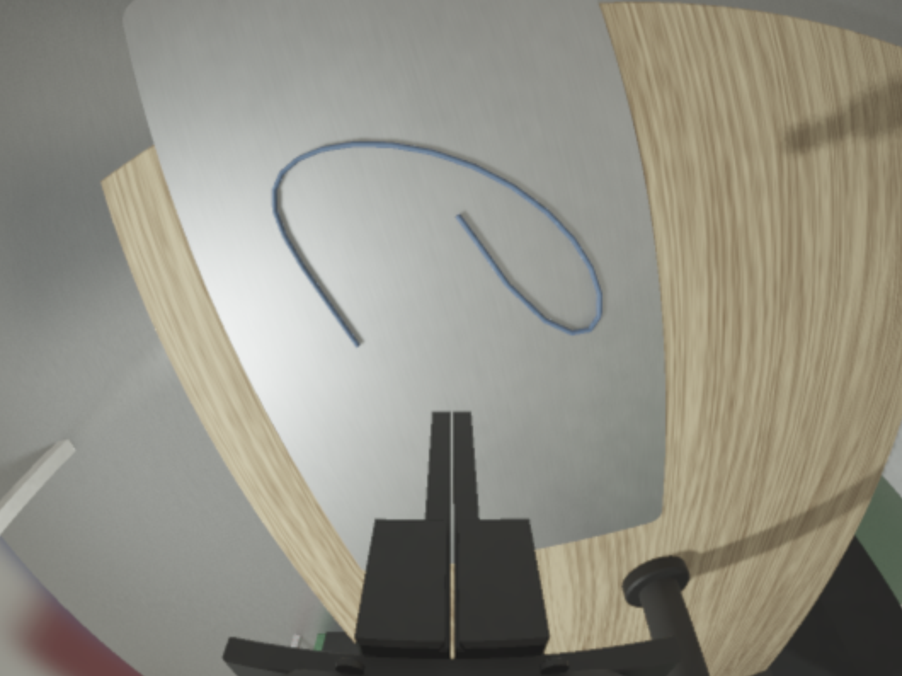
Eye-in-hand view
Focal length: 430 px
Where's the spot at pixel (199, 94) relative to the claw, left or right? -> Left.
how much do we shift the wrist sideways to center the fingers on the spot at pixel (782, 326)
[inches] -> 11.9in to the right.
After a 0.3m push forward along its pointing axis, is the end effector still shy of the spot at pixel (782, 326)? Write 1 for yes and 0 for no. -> 0
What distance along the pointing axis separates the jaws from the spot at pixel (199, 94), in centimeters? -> About 19.5cm.
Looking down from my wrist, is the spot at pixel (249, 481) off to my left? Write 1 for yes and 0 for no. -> 1
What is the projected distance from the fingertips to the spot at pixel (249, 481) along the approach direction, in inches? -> About 7.9in.
